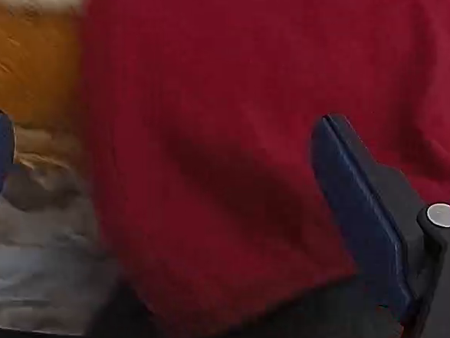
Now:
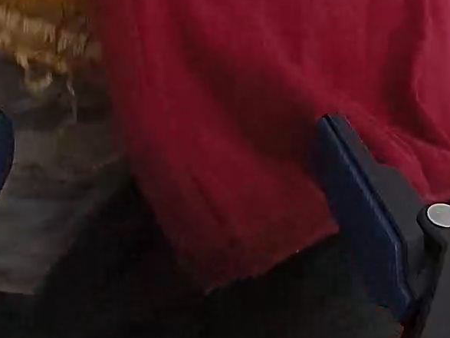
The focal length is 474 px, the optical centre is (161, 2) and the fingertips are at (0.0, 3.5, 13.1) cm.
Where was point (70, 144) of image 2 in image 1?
[87, 221]
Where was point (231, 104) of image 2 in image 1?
[206, 182]
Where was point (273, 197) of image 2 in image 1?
[245, 265]
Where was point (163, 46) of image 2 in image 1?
[138, 143]
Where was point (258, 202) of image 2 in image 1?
[230, 271]
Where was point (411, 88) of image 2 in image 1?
[418, 127]
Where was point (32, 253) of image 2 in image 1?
[76, 303]
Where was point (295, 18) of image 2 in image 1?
[285, 86]
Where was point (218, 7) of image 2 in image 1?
[193, 97]
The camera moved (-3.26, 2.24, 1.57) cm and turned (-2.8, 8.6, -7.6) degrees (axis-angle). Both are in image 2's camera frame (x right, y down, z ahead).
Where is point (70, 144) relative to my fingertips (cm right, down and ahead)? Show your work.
In image 1: (87, 221)
Lens distortion: too large to triangulate
Depth by eye ≈ 14.7 cm
Right of the camera ≈ -2.9 cm
Down from the camera ≈ 4.6 cm
From the fingertips = (right, down, depth) - fingertips = (-2.9, 4.6, 14.7) - (0.0, 3.5, 13.1) = (-2.9, 1.1, 1.6) cm
Between the fingers? maybe
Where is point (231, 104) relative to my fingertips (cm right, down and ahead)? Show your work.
In image 1: (206, 182)
Lens distortion: noticeable, but triangulation still works here
Without the rotation = (206, 182) rotated by (2.8, -8.6, 7.6) degrees = (112, 156)
Disparity in x = 112 - 231 = -119 px
Pixels from centre = 112 - 161 = -49 px
Depth = (focal length · move right - pixels from centre · move ahead) / disparity = (474 · (-3.26) - (-49) · 1.57) / (-119) = (-1545.24 - (-76.93)) / (-119) = -1468.31 / (-119) = 12.3 cm
Right of the camera = (x - centre x) · depth / focal length = (231 - 161) · 12.3 / 474 = 1.8 cm
Down from the camera = (y - centre y) · depth / focal length = (104 - 2) · 12.3 / 474 = 2.6 cm
From the fingertips = (right, down, depth) - fingertips = (1.8, 2.6, 12.3) - (0.0, 3.5, 13.1) = (1.8, -0.9, -0.8) cm
Between the fingers? yes
